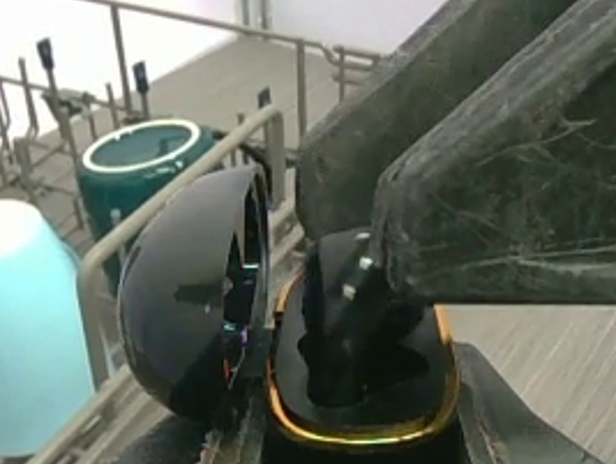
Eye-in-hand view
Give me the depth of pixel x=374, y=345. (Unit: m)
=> 0.101 metres
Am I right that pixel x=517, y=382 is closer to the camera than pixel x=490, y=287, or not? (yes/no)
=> No
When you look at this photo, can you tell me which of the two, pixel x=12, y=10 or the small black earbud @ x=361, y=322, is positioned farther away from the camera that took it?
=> Pixel x=12, y=10
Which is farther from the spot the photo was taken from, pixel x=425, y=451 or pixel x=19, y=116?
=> Pixel x=19, y=116
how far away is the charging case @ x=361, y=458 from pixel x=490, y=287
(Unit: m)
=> 0.026 metres
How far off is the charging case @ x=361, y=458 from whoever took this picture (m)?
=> 0.098 metres
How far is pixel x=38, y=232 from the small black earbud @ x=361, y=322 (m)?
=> 0.346 metres
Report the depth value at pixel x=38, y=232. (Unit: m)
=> 0.421 metres
